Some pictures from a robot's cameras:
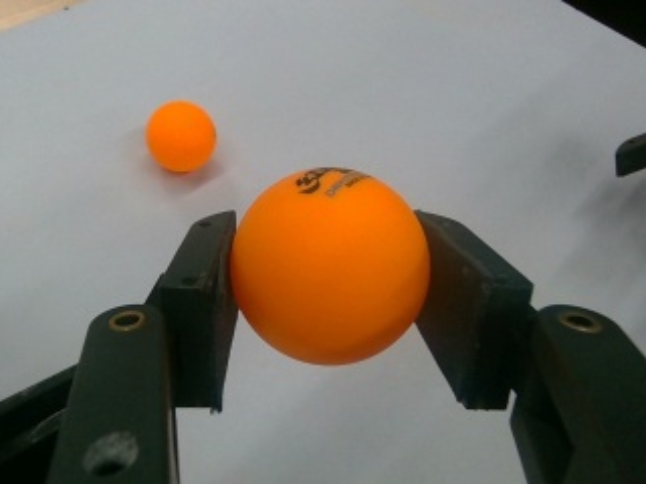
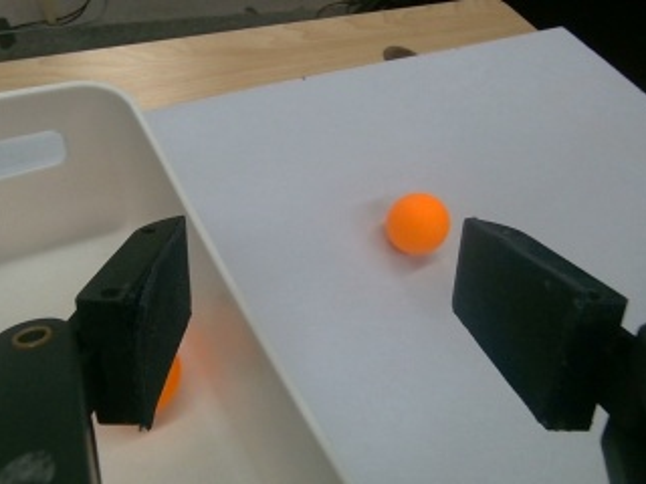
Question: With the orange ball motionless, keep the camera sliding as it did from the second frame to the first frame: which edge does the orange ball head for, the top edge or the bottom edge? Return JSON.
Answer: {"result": "the top edge"}

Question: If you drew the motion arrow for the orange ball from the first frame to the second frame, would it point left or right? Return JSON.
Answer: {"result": "right"}

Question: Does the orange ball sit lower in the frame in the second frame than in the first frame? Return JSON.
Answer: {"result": "yes"}

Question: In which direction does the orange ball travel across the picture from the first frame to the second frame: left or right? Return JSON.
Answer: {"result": "right"}

